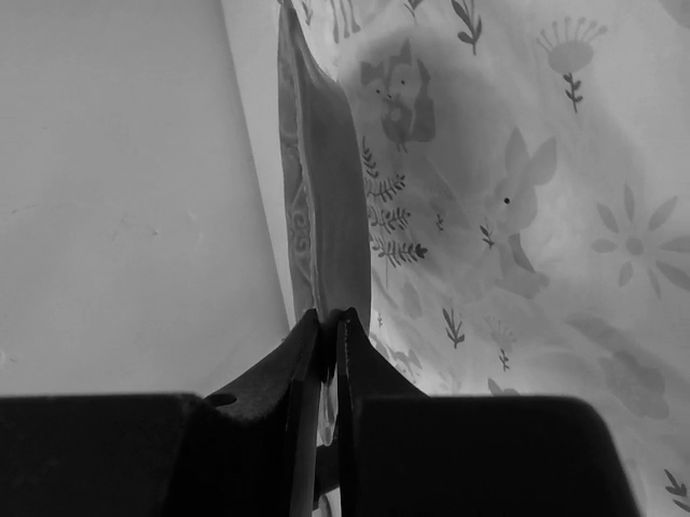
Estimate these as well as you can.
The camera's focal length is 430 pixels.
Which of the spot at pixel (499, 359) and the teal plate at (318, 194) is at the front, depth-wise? In this photo, of the spot at pixel (499, 359) and the teal plate at (318, 194), the one closer to the camera is the teal plate at (318, 194).
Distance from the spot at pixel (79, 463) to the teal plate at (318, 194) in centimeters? The teal plate at (318, 194) and the spot at pixel (79, 463) sit about 10.3 cm from each other.
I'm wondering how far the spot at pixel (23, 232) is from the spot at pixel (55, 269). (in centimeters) The straight-line distance between the spot at pixel (55, 269) and the spot at pixel (23, 232) is 7.0 cm.
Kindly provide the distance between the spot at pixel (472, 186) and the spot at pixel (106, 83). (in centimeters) A string stretched from the spot at pixel (472, 186) to the spot at pixel (106, 83) would measure 59.9 cm.
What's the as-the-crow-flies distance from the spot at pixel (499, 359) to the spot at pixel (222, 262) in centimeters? As the crow flies, the spot at pixel (499, 359) to the spot at pixel (222, 262) is 60.6 cm.
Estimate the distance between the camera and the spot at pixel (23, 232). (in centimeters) The distance from the camera to the spot at pixel (23, 232) comes out to 61.7 cm.
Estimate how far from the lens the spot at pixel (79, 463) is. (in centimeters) As far as I can tell, the spot at pixel (79, 463) is 3.1 cm from the camera.
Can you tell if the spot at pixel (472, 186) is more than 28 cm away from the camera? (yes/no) No.
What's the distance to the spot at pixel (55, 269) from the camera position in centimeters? The z-distance from the camera to the spot at pixel (55, 269) is 65.0 cm.
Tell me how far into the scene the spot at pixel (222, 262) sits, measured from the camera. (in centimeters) The distance between the lens and the spot at pixel (222, 262) is 75.1 cm.
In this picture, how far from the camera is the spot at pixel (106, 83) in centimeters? The spot at pixel (106, 83) sits 59.6 cm from the camera.
